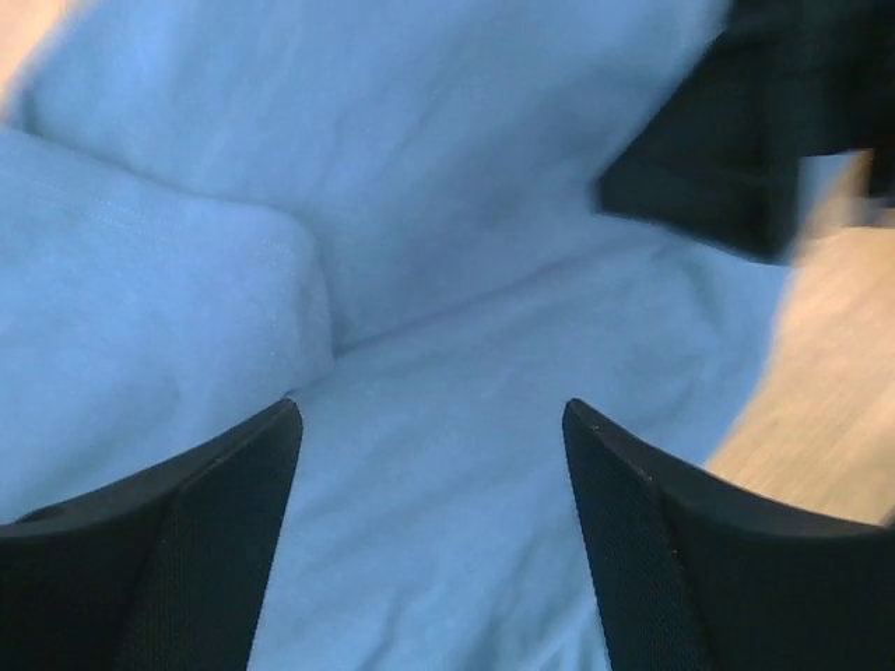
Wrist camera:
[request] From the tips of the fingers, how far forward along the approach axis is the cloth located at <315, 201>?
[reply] Around 125 mm forward.
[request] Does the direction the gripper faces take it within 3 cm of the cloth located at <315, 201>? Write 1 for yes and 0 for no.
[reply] 0
